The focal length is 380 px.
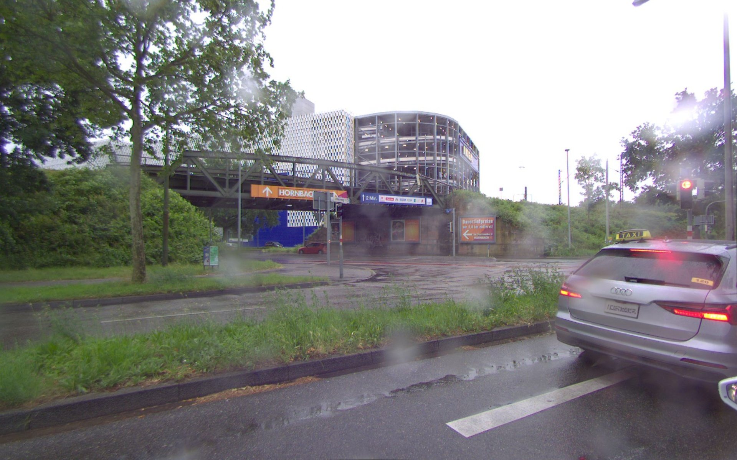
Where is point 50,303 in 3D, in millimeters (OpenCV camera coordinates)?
(-7684, 1635, 9058)

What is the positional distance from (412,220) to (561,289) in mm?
39111

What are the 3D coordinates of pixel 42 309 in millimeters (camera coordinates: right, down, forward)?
(-7820, 1742, 8977)

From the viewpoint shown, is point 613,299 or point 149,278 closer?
point 613,299

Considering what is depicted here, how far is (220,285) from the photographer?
11456 mm

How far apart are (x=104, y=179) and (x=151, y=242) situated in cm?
728

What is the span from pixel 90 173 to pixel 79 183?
215 cm

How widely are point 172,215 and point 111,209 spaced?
343 centimetres

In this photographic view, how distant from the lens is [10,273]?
14.4 meters

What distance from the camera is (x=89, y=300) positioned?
31.1 feet

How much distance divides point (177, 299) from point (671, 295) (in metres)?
11.0

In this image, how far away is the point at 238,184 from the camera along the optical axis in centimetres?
3291

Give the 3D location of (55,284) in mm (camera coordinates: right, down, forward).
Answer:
(-9664, 1532, 11570)

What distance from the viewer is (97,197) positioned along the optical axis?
75.3 feet

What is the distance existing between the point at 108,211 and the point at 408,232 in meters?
29.1

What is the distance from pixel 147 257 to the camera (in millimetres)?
20227

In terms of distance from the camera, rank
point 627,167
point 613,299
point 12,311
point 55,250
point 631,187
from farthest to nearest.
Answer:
point 627,167
point 631,187
point 55,250
point 12,311
point 613,299

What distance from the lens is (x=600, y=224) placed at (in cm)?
4877

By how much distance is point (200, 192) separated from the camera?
30.4 m

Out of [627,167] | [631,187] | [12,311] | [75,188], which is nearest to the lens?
[12,311]

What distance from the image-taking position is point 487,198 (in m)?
41.8

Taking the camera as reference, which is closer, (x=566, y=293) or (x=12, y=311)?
(x=566, y=293)

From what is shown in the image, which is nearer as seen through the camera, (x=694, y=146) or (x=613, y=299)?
(x=613, y=299)
